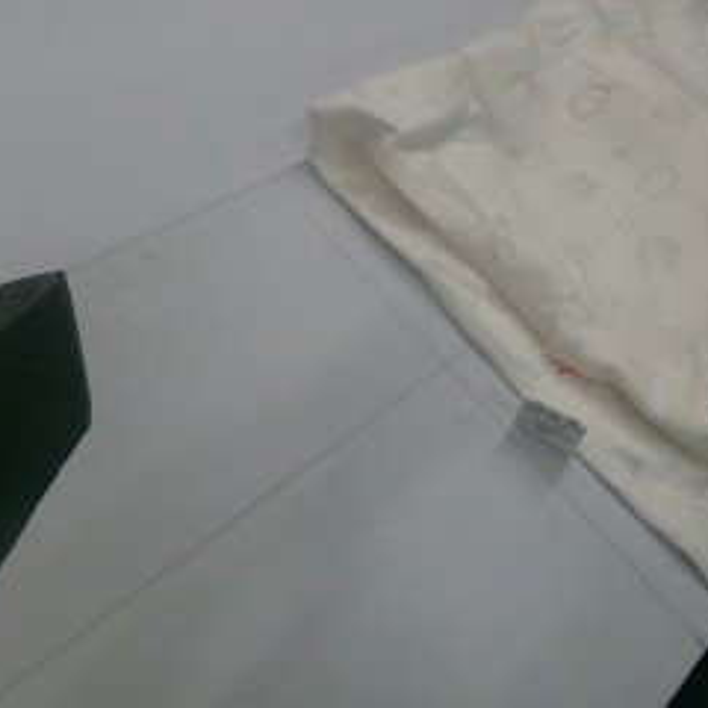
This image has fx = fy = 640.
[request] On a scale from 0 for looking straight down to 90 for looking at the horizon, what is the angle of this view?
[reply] 31°
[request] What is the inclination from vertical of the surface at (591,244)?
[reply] 88°
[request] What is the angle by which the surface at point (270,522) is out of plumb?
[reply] 90°
